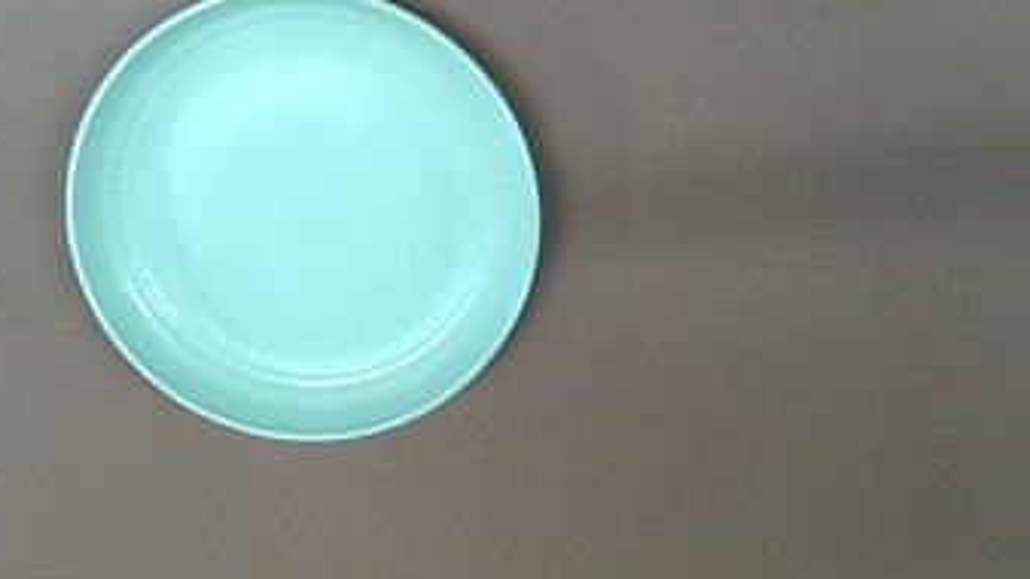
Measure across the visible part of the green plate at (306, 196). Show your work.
Physical size ≈ 19.9 cm
Edges: (68, 213), (537, 213)
Size in the image = 537 − 68 = 469 px
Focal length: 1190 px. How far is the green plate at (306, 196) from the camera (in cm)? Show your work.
Depth = focal length × physical size ÷ size in the image = 1190 × 19.9 ÷ 469 = 50.5 cm
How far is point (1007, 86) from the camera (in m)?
0.500
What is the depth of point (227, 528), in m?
0.569
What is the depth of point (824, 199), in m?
0.516
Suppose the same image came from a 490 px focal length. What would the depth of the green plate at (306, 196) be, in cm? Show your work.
Depth = focal length × physical size ÷ size in the image = 490 × 19.9 ÷ 469 = 20.8 cm
